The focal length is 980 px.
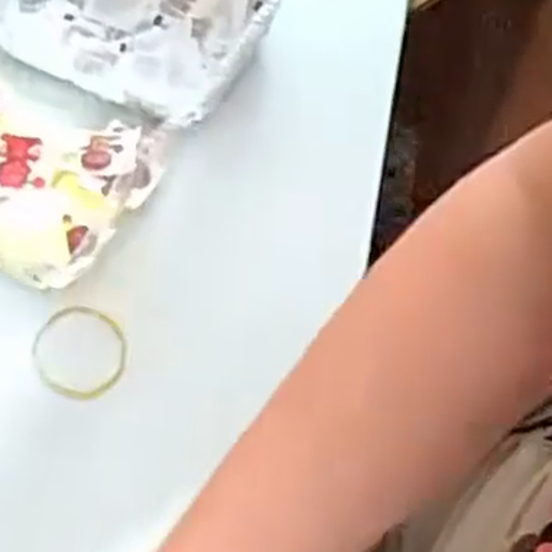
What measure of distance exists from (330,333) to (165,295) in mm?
163

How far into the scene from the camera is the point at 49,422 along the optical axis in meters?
0.425

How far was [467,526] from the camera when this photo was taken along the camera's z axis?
0.440m

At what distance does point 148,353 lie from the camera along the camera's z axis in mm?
446

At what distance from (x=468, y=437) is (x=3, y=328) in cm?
22.0

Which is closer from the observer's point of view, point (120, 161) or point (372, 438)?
point (372, 438)

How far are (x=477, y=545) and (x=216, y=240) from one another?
0.193 meters

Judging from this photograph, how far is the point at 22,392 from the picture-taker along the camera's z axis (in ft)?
1.406

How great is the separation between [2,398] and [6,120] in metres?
0.146

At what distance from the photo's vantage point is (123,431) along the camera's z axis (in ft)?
1.410

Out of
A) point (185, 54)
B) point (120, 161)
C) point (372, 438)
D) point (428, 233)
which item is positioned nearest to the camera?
point (372, 438)

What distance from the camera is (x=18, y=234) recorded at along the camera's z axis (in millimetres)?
455

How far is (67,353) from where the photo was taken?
1.440ft

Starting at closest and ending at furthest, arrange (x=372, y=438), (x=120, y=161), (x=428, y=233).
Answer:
(x=372, y=438) < (x=428, y=233) < (x=120, y=161)

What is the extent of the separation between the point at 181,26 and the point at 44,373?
8.10 inches

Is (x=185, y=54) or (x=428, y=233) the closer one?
(x=428, y=233)

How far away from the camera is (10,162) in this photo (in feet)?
1.548

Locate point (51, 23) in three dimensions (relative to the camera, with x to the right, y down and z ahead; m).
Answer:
(-0.123, -0.138, 0.531)

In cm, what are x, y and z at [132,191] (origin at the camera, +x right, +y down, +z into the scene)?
(-7.0, -4.1, 47.5)

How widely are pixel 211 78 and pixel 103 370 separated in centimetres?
17.4

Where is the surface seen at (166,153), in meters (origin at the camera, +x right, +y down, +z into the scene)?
(-0.055, -0.062, 0.495)

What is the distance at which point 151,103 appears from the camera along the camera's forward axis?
1.665 ft
